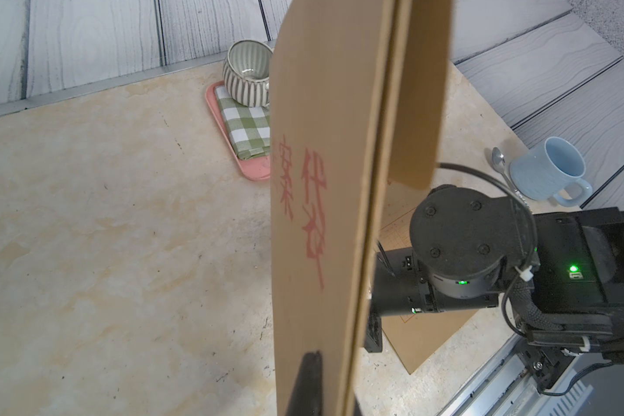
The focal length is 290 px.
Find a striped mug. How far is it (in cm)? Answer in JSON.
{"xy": [249, 53], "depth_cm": 52.8}
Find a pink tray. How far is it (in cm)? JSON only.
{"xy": [255, 168], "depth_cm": 51.1}
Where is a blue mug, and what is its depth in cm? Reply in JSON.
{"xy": [546, 170], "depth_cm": 57.6}
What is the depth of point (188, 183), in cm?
47.8
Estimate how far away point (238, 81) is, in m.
0.497
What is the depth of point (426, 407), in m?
0.415
